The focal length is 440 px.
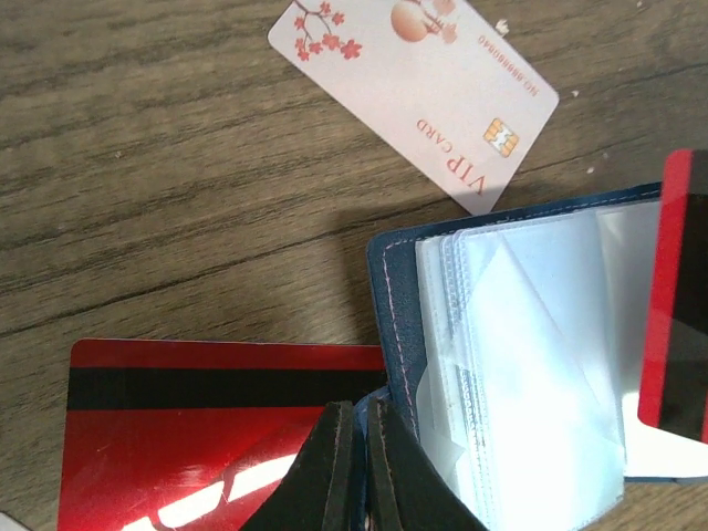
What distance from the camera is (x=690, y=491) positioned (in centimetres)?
17.2

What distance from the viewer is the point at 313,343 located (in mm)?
126

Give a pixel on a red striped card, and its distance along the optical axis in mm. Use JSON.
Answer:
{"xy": [221, 431], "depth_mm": 119}

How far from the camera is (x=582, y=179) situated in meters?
0.153

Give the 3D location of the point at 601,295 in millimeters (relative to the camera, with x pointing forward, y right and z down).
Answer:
(135, 76, 8)

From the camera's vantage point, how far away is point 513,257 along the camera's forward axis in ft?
0.400

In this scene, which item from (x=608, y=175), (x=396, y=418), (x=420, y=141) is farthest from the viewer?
(x=608, y=175)

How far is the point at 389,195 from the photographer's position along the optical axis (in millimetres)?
132

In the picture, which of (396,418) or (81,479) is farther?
(81,479)

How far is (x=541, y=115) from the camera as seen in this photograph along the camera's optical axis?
147 millimetres

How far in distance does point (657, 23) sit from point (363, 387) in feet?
0.565

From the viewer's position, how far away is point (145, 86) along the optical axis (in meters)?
0.112

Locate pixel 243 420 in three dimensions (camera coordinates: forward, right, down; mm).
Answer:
(121, -32, 42)

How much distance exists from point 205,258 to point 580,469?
12.8cm

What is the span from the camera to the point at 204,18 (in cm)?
11.6

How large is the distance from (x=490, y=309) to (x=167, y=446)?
9.5 cm

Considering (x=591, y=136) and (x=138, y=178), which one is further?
(x=591, y=136)

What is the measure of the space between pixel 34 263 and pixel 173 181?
0.127 feet
